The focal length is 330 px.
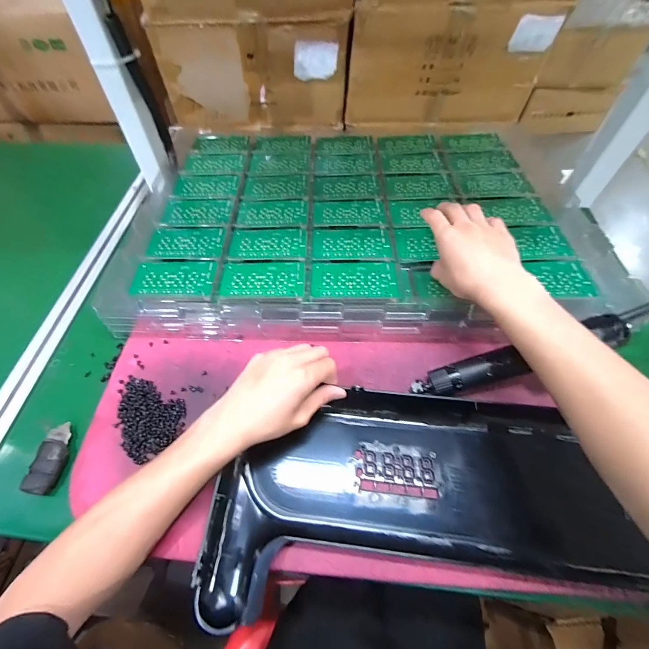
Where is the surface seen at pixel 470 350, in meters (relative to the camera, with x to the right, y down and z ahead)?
(0.182, 0.032, 0.430)

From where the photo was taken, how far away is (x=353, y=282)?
0.43 meters

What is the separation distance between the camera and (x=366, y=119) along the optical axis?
40.10 inches

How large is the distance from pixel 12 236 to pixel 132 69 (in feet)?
2.77

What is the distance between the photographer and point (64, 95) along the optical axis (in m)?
0.95

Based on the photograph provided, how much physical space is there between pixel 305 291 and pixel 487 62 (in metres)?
0.95

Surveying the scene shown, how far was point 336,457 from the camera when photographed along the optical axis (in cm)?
35.4

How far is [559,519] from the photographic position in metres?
0.37

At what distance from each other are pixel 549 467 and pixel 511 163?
1.593 feet

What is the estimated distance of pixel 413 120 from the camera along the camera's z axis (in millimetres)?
1031

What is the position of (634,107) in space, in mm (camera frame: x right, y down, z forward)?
(426, -299, 490)

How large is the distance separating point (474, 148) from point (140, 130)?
580 mm

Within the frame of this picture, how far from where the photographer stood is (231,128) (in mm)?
1037

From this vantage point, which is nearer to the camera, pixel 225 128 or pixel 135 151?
pixel 135 151

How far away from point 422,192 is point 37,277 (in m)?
1.23

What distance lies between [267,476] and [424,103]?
3.603 feet

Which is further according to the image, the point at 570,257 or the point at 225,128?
the point at 225,128

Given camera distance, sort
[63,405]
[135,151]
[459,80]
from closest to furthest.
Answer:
[63,405] → [135,151] → [459,80]

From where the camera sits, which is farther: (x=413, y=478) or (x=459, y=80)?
(x=459, y=80)

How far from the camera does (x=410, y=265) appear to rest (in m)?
0.46

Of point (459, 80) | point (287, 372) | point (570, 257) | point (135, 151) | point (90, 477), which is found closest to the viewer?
point (287, 372)

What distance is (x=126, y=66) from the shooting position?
1.529 ft

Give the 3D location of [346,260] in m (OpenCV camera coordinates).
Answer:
(0.028, -0.086, 0.454)
